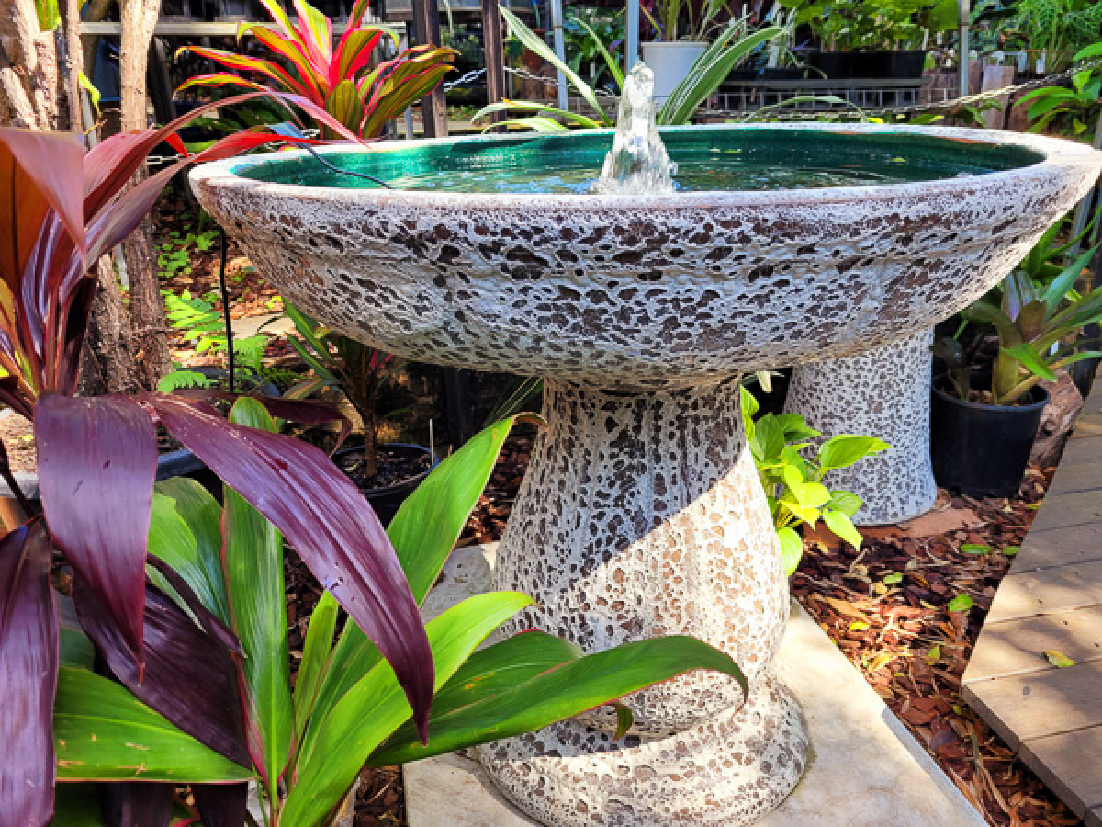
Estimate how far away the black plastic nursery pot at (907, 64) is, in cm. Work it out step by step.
Endpoints: (889, 65), (924, 64)
True span ≈ 13.9 cm
Apparent span = √((924 - 889)² + (65 - 64)²) = 35 px
Focal length ≈ 830 px
Depth = focal length × true span / apparent span = 830 × 13.9 / 35 = 329.6 cm
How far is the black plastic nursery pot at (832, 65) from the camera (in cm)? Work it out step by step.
Endpoints: (807, 63), (852, 63)
True span ≈ 18.9 cm
Apparent span = 852 - 807 = 45 px
Depth = focal length × true span / apparent span = 830 × 18.9 / 45 = 348.6 cm
